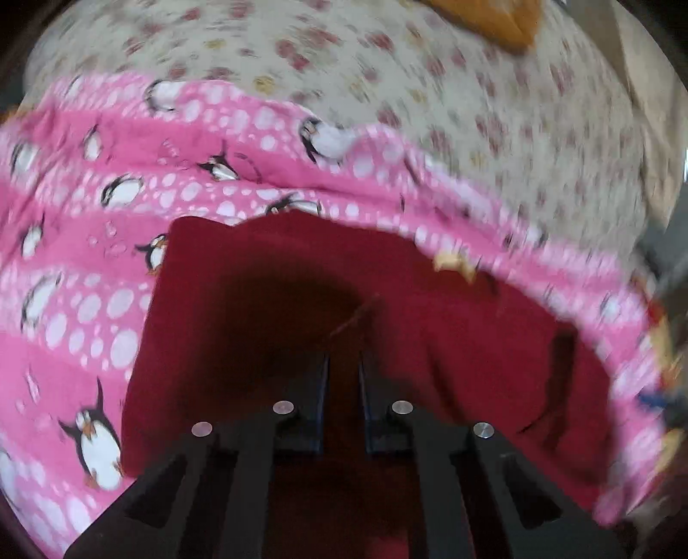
What's the camera-distance offset of the spot at pixel 374,77 beyond the spot at pixel 144,224? In millimetres, please.
approx. 54 mm
How far away from the viewer does the spot at pixel 348,172 sit? In millimetres, please.
approx. 238 mm
Verify: the spot at pixel 237,249 has smaller depth from the camera than the spot at pixel 449,242.
yes
